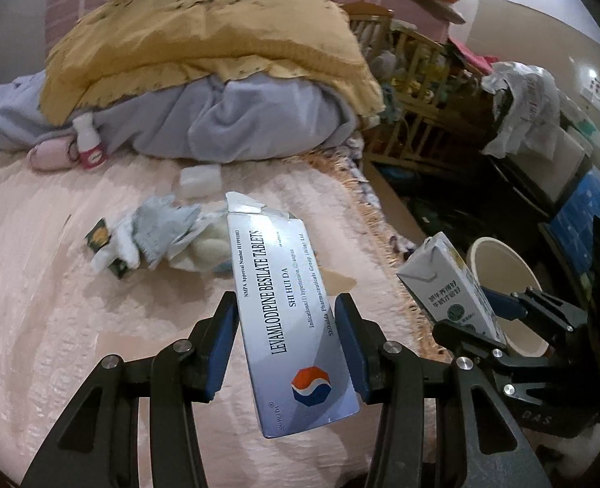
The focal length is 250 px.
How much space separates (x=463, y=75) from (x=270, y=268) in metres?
1.27

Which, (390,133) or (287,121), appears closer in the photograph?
(287,121)

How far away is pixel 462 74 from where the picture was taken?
29.92 inches

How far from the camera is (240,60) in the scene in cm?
29.6

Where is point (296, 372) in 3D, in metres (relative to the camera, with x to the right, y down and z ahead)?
(-0.001, 0.055, 0.099)

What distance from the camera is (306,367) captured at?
10.1cm

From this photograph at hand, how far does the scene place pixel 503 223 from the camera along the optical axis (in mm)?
1123

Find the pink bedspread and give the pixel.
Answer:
(65, 299)

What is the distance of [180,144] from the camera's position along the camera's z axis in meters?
0.34

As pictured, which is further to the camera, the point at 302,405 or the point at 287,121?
the point at 287,121

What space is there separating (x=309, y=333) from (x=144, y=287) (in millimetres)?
210

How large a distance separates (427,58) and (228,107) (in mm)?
928

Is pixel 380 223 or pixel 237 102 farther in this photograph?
pixel 380 223

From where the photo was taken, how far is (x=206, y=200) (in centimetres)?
32.9

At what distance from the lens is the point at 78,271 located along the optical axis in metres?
0.21

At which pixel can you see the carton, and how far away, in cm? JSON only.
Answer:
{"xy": [449, 291], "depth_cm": 13.7}

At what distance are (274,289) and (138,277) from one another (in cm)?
20.8

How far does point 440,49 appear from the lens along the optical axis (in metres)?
0.67

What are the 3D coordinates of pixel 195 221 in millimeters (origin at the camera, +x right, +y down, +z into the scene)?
(-95, -20, 217)
